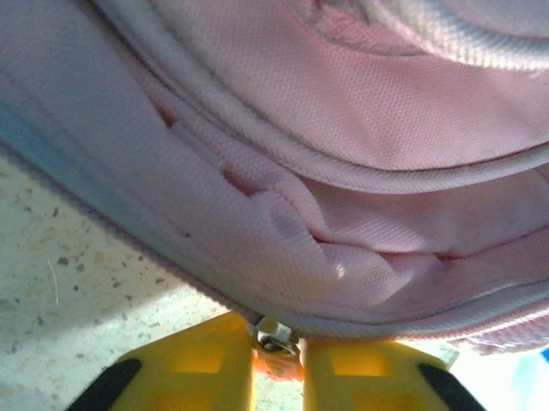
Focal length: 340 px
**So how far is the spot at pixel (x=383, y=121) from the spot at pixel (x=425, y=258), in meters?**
approx. 0.039 m

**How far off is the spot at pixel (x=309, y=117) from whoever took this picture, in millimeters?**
approx. 70 mm

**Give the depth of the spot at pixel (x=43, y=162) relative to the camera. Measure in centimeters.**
approx. 6.5 cm

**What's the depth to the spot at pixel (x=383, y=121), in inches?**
approx. 3.0 in

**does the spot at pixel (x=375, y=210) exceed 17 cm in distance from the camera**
no

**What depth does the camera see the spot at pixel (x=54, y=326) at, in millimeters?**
approx. 91 mm

